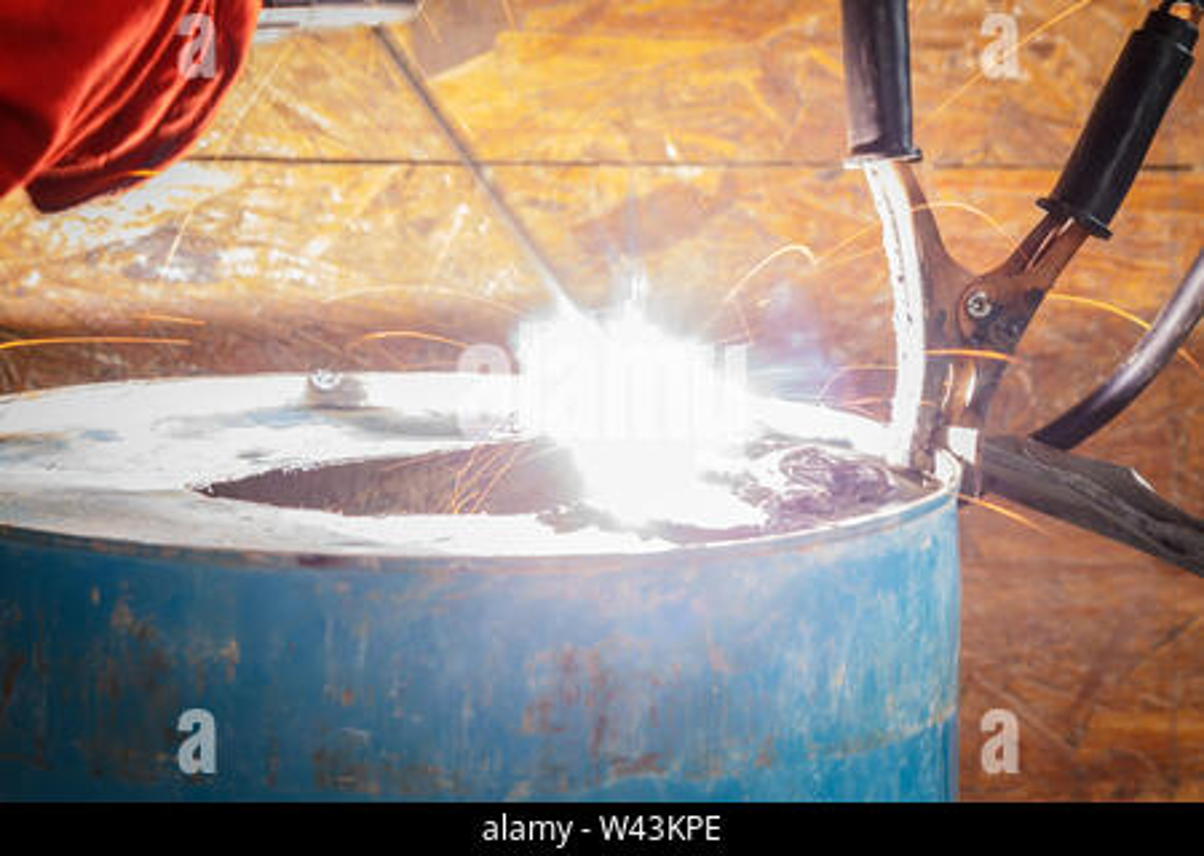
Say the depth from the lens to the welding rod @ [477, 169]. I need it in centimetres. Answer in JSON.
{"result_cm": 69.8}
